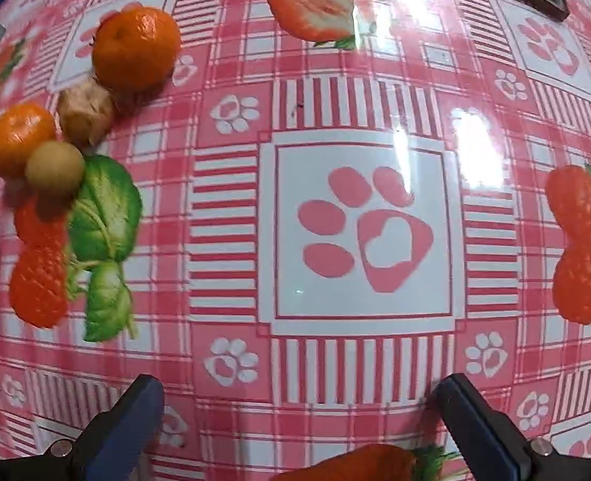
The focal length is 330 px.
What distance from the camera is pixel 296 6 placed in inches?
5.17

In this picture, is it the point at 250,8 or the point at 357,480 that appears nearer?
the point at 357,480

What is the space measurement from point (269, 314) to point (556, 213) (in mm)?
133

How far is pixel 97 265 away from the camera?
118 mm

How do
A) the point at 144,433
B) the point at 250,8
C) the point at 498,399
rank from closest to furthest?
the point at 144,433 < the point at 498,399 < the point at 250,8

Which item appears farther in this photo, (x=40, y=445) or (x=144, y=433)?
(x=40, y=445)

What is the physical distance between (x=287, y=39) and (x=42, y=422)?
8.57 inches

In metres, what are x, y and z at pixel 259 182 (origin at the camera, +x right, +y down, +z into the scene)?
(-0.013, -0.021, 0.119)

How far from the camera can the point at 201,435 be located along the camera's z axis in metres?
0.11

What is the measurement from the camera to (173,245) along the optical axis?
0.12 m

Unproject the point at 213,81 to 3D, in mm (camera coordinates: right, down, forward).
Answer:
(-35, -69, 127)

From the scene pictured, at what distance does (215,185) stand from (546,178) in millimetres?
143

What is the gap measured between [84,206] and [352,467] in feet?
0.51

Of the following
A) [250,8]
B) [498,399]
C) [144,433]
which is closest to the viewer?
[144,433]

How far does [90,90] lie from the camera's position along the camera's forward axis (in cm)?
10.7

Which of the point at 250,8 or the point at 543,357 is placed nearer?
the point at 543,357

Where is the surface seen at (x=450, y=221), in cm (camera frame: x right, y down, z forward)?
(5.8, -0.8, 11.4)

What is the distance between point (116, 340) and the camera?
0.11 m

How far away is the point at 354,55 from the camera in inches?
4.91

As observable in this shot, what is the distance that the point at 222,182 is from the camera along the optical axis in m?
0.12

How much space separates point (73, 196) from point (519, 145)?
20.0 centimetres

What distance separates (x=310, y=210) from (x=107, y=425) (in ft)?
0.31

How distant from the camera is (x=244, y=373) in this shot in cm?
11.0
